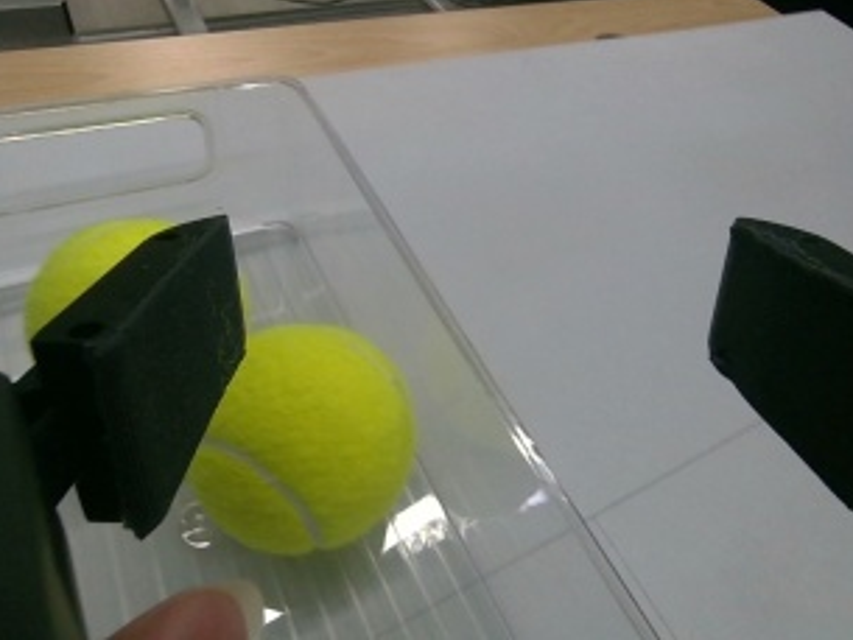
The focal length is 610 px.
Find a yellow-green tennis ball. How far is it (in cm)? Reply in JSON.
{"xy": [306, 456], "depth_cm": 15.7}
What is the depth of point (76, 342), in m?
0.066
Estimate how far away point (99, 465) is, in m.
0.071
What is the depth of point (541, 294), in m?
0.283
